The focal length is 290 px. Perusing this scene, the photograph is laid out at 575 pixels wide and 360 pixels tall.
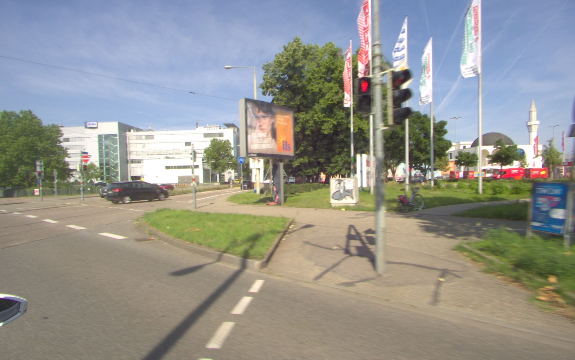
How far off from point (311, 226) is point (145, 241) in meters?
4.71

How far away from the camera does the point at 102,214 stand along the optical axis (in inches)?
578

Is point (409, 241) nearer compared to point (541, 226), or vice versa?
point (541, 226)

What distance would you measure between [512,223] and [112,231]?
12385 mm

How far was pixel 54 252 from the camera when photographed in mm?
6685

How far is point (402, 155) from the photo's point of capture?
34.1 meters

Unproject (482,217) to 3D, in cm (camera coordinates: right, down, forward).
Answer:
(649, 101, 981)

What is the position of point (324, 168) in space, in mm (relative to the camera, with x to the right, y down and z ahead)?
(5356, -2358, 43260)

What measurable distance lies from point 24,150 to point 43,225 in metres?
57.6

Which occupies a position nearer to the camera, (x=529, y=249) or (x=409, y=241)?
(x=529, y=249)

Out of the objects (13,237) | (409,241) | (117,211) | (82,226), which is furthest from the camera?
(117,211)

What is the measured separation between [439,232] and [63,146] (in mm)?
73001

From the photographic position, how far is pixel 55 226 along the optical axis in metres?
10.7

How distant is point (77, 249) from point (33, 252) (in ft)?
2.75

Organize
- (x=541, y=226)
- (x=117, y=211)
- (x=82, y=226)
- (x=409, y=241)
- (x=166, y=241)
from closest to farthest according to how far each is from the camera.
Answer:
(x=541, y=226), (x=409, y=241), (x=166, y=241), (x=82, y=226), (x=117, y=211)

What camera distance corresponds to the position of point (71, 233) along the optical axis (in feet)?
30.3

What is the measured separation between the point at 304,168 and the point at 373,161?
92.0ft

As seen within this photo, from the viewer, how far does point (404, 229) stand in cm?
826

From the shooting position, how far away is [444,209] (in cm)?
1221

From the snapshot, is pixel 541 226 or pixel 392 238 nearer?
pixel 541 226

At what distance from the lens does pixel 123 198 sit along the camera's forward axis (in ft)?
69.0

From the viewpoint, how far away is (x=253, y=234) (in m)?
6.89

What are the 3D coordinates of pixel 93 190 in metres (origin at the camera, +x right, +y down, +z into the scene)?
(-35.68, 0.80, 53.95)
